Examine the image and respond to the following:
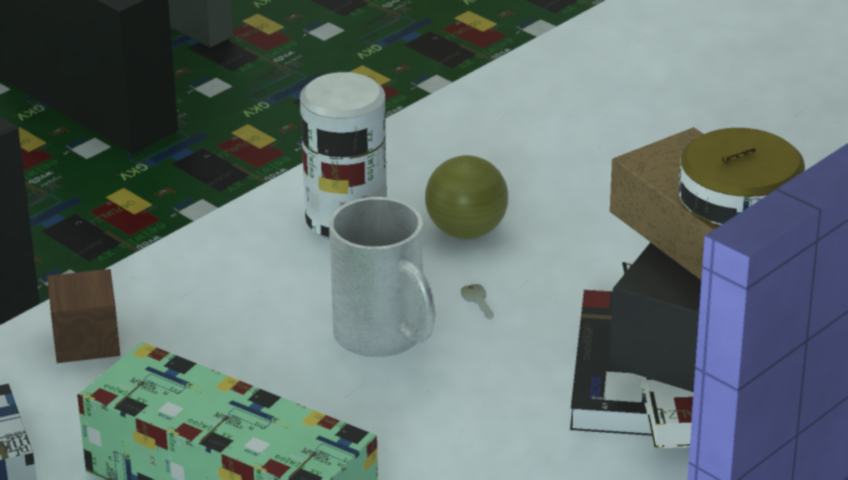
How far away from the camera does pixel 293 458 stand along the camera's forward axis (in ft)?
5.160

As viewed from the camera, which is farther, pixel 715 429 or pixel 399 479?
pixel 399 479

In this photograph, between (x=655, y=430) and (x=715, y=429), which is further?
(x=655, y=430)

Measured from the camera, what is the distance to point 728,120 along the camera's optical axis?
205.2cm

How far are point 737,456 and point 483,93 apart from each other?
1.212 m

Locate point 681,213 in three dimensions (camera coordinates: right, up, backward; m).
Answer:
(0.178, 0.018, -1.657)

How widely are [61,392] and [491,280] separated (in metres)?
0.346

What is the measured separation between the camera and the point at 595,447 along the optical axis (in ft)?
5.544

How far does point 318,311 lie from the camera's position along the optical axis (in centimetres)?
182.7

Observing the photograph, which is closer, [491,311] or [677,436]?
[677,436]

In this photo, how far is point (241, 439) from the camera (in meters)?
1.589

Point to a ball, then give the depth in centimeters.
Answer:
[466,197], 186.2 centimeters

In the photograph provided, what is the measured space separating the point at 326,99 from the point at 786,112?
1.453 feet

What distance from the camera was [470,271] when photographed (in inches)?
73.59

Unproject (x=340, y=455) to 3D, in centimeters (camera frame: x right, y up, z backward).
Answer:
(-5.5, -14.2, -157.5)

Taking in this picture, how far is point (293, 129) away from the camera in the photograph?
3.836m

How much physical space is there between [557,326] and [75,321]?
361 millimetres

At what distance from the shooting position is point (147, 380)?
64.69 inches
